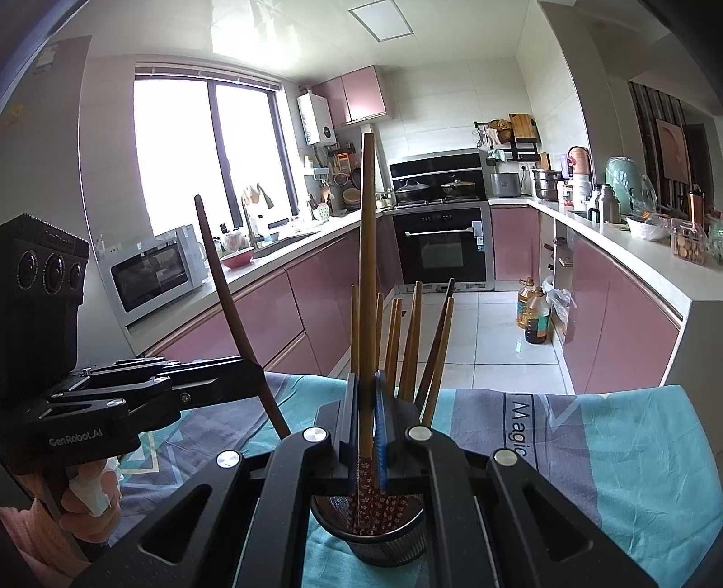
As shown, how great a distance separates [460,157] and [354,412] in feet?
8.61

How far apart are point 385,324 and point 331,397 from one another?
5.473 feet

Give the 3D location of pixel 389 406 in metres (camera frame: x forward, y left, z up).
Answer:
(0.093, -0.009, -0.033)

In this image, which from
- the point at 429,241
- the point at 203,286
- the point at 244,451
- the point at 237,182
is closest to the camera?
the point at 244,451

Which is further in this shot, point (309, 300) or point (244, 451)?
point (309, 300)

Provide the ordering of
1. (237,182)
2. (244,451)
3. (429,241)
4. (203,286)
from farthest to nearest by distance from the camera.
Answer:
(429,241), (237,182), (203,286), (244,451)

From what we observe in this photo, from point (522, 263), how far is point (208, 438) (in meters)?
2.31

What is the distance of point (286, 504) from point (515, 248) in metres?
2.32

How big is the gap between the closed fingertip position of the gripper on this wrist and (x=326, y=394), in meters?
0.27

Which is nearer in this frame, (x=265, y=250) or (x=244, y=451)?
(x=244, y=451)

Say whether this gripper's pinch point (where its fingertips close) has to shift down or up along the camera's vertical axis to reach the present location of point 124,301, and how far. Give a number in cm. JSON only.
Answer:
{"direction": "up", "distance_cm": 7.4}

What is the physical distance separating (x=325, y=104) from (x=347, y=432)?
282.3 cm

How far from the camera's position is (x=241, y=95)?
59.12 inches

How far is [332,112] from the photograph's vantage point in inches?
84.72

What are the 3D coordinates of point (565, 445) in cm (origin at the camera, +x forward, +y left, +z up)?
(21.1, -21.5, -14.0)

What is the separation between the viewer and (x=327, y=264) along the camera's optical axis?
4.853 ft

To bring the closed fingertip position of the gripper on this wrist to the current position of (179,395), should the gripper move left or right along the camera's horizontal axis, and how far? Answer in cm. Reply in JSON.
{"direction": "left", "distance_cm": 7.3}

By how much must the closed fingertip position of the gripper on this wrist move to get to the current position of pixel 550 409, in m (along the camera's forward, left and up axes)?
(0.127, -0.217, -0.075)

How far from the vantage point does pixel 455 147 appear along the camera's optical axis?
2.17m

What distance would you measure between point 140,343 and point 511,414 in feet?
2.69

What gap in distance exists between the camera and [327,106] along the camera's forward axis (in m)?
2.09

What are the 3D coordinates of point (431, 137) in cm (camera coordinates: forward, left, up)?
(221.2, -64.9, 168.0)

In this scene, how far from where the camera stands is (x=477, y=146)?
2.08m

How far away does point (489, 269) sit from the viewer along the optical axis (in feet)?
6.91

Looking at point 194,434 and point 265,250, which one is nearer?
point 194,434

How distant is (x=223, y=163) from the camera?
147.8 cm

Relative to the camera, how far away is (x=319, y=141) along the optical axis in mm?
2059
